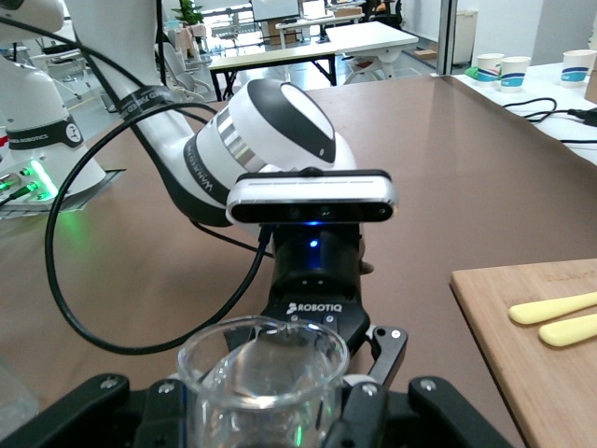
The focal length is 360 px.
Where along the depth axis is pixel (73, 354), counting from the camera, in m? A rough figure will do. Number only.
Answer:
0.39
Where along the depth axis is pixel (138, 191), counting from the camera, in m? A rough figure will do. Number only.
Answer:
0.74
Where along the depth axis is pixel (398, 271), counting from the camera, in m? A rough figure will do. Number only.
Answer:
0.44
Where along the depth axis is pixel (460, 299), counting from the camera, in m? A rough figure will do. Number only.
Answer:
0.38
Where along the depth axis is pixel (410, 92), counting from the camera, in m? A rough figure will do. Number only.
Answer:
1.11
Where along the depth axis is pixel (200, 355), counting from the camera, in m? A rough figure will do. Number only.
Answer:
0.13
